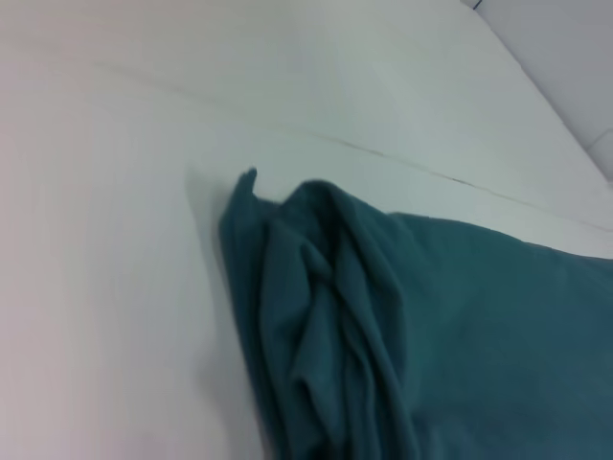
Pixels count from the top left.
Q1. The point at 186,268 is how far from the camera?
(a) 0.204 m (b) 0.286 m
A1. (b)

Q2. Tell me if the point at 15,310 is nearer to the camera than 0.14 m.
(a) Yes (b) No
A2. (b)

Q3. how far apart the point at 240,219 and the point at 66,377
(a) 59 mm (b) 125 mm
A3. (b)

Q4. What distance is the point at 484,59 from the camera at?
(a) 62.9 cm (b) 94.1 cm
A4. (b)

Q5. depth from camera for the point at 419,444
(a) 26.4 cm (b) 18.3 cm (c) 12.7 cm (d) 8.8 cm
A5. (a)

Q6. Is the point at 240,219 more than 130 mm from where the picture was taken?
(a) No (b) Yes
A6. (b)

